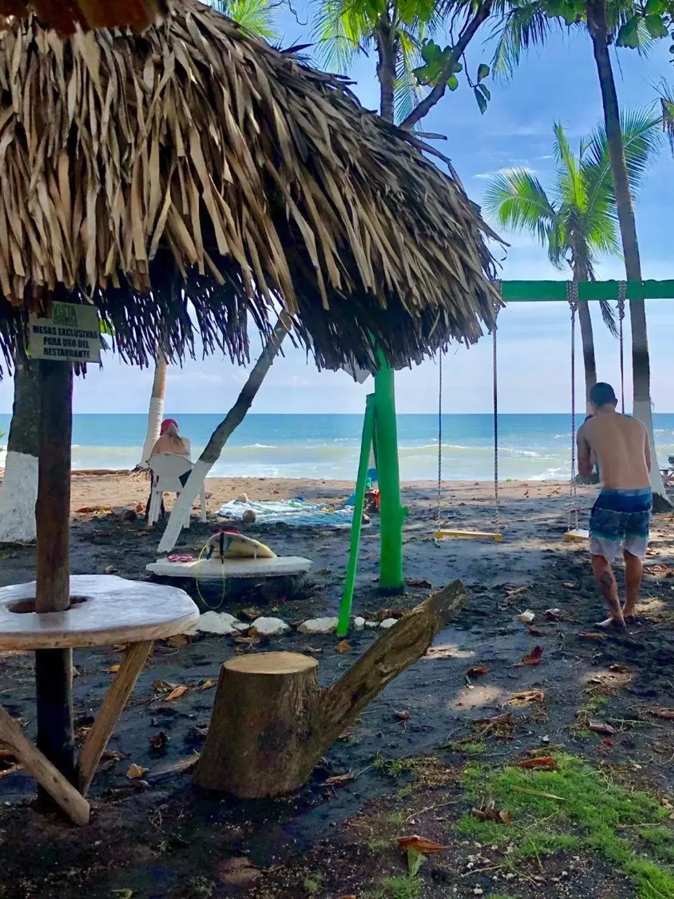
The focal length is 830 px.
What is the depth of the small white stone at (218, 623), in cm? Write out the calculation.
Opposite edges: (197, 623), (235, 630)
True span ≈ 28.7 cm
Span in the image = √((235 − 197)² + (630 − 623)²) = 39 px
Distance from the camera = focal length × true span ÷ span in the image = 830 × 28.7 ÷ 39 = 610.8 cm
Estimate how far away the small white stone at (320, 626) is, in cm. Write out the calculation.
Opposite edges: (298, 625), (337, 625)
True span ≈ 28.3 cm
Span in the image = 337 − 298 = 39 px
Distance from the camera = focal length × true span ÷ span in the image = 830 × 28.3 ÷ 39 = 602.3 cm
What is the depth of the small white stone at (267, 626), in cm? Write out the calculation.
Opposite edges: (250, 626), (289, 628)
True span ≈ 28.2 cm
Span in the image = √((289 − 250)² + (628 − 626)²) = 39 px
Distance from the camera = focal length × true span ÷ span in the image = 830 × 28.2 ÷ 39 = 600.2 cm
